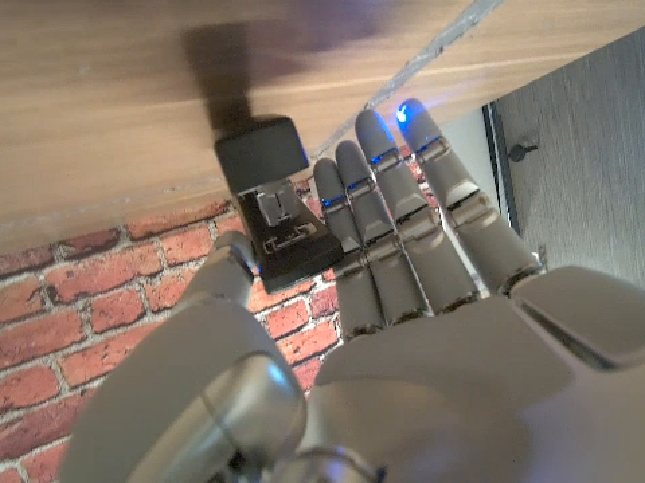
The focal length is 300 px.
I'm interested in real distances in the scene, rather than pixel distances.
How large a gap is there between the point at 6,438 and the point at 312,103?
2.409 ft

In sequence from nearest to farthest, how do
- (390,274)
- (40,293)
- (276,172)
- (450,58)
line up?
(390,274) → (276,172) → (450,58) → (40,293)

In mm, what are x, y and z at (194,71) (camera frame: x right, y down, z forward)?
(-53, -66, 135)

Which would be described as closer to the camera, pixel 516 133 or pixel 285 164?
pixel 285 164

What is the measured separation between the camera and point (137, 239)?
1.967ft

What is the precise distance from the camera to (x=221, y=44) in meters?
0.120

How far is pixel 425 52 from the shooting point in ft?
0.566

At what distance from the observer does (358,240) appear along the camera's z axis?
0.405 ft

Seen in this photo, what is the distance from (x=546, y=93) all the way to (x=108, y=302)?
5.757ft

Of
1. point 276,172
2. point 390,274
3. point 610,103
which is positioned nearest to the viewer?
point 390,274

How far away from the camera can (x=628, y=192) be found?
1.080 meters

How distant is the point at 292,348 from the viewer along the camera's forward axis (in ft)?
2.202

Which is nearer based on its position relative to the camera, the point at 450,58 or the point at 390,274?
the point at 390,274

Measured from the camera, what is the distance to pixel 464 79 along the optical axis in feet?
0.805

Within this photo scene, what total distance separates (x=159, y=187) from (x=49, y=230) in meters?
0.193

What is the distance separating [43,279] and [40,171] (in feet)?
1.585

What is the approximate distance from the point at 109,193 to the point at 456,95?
0.354m

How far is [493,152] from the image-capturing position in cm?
166.1

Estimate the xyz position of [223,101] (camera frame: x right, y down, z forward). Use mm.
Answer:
(-53, -70, 172)

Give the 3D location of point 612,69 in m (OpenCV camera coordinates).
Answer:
(1.092, -0.599, 1.028)

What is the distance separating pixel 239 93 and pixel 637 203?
157.1 centimetres

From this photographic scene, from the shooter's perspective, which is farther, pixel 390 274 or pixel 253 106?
pixel 253 106

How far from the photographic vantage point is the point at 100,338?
1.925ft
